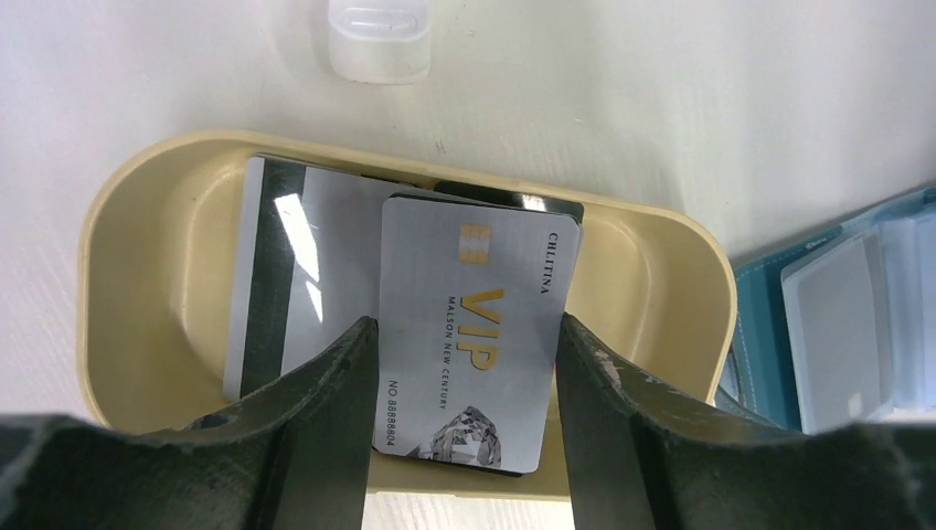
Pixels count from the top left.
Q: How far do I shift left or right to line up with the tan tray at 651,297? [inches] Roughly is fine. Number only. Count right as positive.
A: 3
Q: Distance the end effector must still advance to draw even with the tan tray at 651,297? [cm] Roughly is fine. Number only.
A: 3
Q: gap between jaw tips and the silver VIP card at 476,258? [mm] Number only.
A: 27
